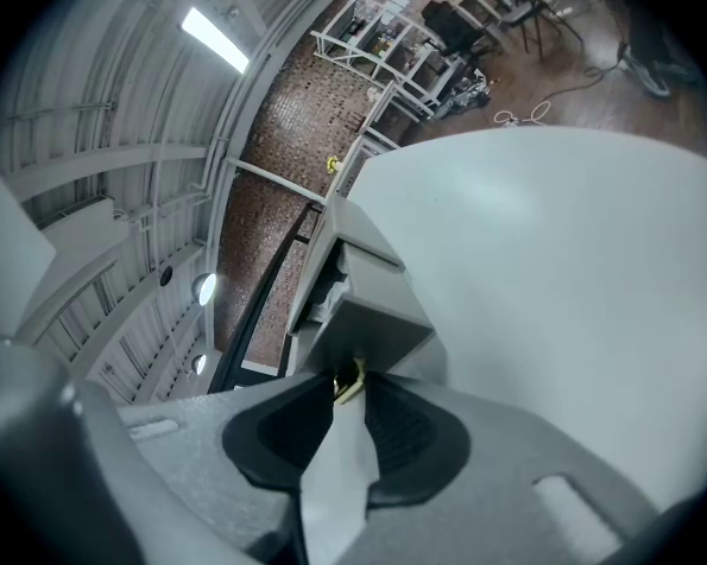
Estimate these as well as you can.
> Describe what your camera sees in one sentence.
A gripper with dark fingertips is in front of a grey box-like object beside a large smooth white surface, in a room with brick walls, a ribbed ceiling with lights, and shelving and chairs in the background.
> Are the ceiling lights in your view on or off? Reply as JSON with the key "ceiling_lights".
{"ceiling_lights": "on"}
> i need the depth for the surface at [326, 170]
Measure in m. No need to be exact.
2.4
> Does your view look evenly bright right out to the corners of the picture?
No, the corners are dark.
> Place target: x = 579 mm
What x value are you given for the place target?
579 mm
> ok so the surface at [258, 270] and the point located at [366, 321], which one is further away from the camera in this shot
surface at [258, 270]
